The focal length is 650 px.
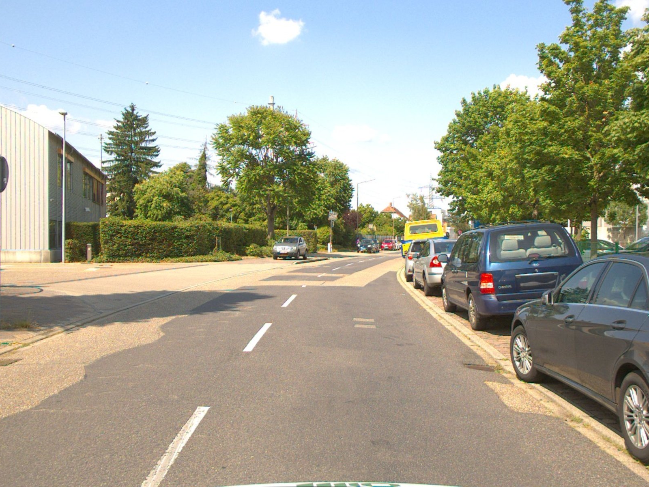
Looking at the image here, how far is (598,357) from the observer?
574cm

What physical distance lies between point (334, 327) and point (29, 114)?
3237 centimetres

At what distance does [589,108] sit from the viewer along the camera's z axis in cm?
2189

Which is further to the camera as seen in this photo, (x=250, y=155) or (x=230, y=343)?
(x=250, y=155)

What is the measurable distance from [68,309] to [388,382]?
8.78 m

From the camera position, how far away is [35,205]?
122ft

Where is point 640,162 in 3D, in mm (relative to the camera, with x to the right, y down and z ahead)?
(6798, -1657, 14197)

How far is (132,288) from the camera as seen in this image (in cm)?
1860

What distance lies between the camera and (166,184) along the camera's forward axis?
75.5 meters

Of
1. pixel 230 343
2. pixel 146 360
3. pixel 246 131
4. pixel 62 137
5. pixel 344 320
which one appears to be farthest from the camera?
pixel 246 131

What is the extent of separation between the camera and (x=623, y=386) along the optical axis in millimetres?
5175

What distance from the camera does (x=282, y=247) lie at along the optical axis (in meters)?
44.6

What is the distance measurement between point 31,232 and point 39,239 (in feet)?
1.90

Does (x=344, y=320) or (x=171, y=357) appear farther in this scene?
(x=344, y=320)

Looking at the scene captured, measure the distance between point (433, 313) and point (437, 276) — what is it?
12.4 feet

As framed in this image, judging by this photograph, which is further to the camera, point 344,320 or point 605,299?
point 344,320

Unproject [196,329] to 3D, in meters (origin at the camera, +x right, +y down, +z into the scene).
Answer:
(-2.04, 1.31, 10.46)

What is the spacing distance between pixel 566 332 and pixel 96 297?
12.7m

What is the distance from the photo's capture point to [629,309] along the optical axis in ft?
17.0

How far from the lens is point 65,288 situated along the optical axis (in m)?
18.4

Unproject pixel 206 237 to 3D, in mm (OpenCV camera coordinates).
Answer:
(-7816, -368, 43193)

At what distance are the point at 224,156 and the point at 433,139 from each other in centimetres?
1732

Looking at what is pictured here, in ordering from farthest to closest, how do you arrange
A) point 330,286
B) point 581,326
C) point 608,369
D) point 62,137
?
point 62,137 → point 330,286 → point 581,326 → point 608,369
